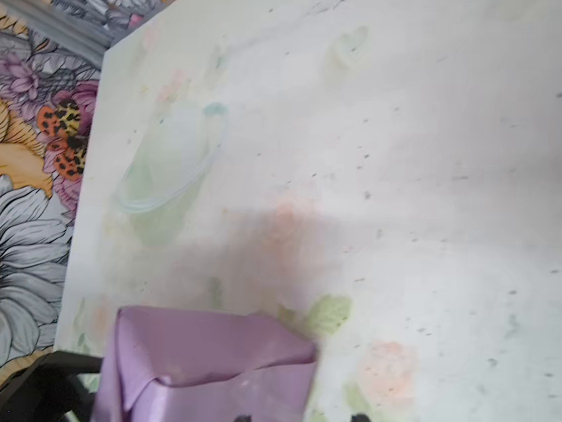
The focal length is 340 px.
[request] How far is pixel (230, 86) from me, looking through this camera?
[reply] Roughly 0.417 m.
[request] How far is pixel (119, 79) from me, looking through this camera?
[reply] Roughly 0.651 m.
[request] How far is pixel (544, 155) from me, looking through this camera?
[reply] Roughly 0.192 m.
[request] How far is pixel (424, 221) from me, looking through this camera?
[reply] Roughly 0.230 m.
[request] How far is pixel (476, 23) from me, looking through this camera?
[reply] Roughly 0.237 m.
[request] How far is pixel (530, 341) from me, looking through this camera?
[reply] Roughly 0.176 m.
